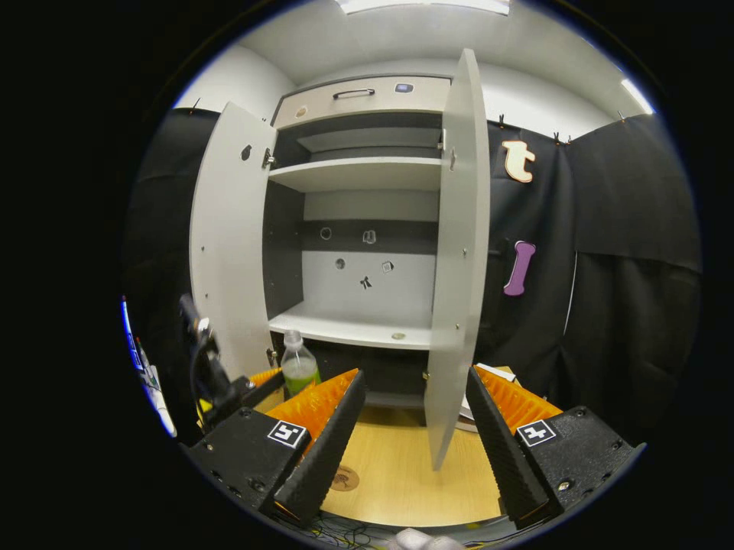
1.5 meters: is the point at (534,351) farther than that from the camera? (yes/no)
=> no
Estimate the camera's range to the point at (412,231). [m] Just the number.
=> 0.760
For the log: distance between the point at (503,178) and the point at (597,344)? [m] Just the number.
=> 1.036
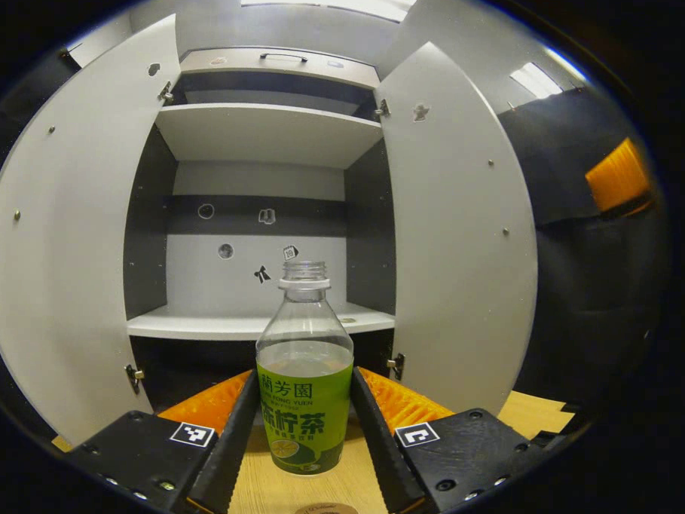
0.9 meters: is the point at (367,163) farther than that from the camera? (yes/no)
=> no
Estimate the camera's range to the point at (199,207). [m] Just the number.
=> 0.513
For the log: distance between the point at (367,163) and the point at (199,207)? [m] Just the number.
=> 0.425
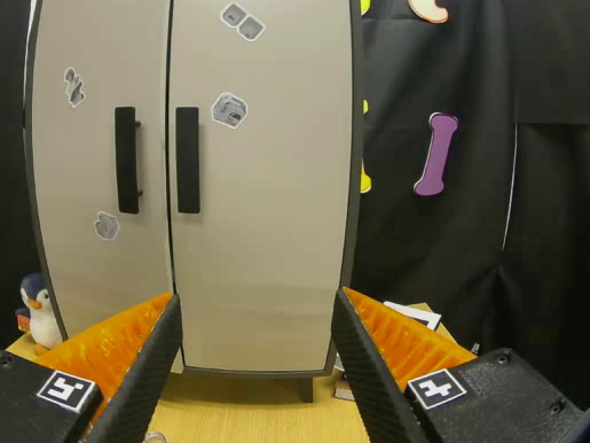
2 meters: is the point at (495,309) farther than that from the camera? (yes/no)
=> no
Estimate the camera's range to the point at (139,188). [m] Just the number.
=> 0.442
For the log: distance between the point at (134,138) and the point at (356,156)? [m] Just the number.
=> 0.302
